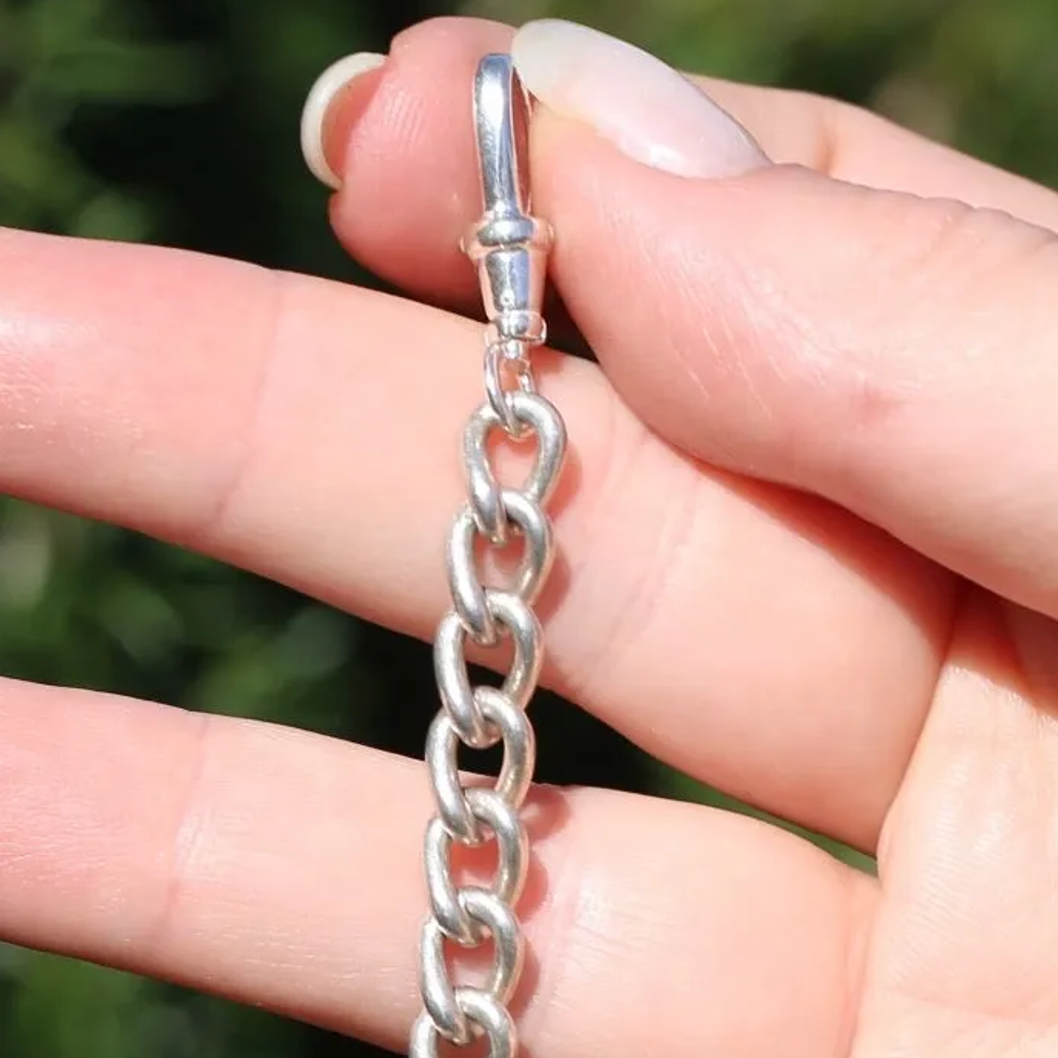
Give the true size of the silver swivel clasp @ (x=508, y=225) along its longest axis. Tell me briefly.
0.9 inches, roughly.
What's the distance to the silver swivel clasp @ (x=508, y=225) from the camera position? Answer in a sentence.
I'd estimate 9.3 inches.
